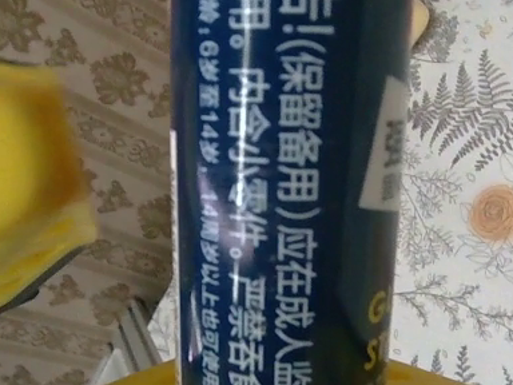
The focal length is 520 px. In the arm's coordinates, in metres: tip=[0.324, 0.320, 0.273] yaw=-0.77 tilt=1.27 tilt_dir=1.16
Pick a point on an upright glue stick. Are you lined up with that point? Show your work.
Upright glue stick: at (291, 126)
Where the gripper would land if lowered straight down: (276, 377)
Error right in the image ≈ 0.048 m
Error up in the image ≈ 0.001 m
Image right, in the arm's axes = (cos(yaw), sin(yaw)) = (cos(-0.77), sin(-0.77)) = (0.718, -0.696)
Image up, in the arm's axes = (-sin(yaw), cos(yaw)) = (0.696, 0.718)
Move = error right * image right + error up * image up = 0.048 * (0.718, -0.696) + 0.001 * (0.696, 0.718) = (0.035, -0.033) m
Goal = tip + move = (0.324, 0.320) + (0.035, -0.033) = (0.359, 0.287) m
Length of the move = sqrt(0.035^2 + (-0.033)^2) = 0.048 m
Lined up (within 0.02 m)? 0.048 >= 0.02, so no
